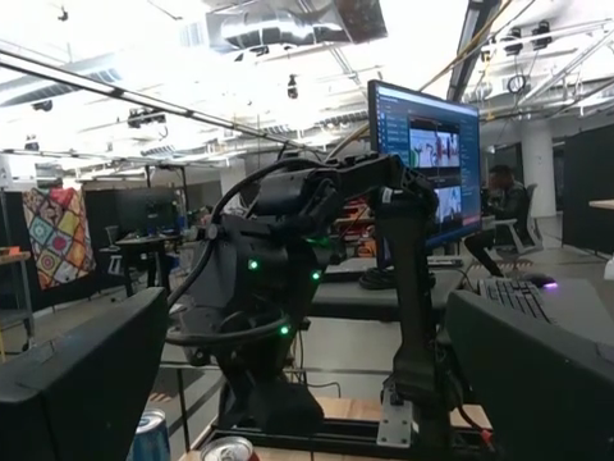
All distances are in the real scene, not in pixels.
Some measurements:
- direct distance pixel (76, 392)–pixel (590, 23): 618.9 cm
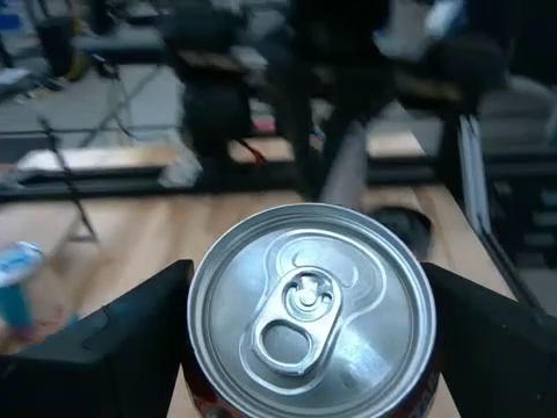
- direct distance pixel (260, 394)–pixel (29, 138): 343.4 cm
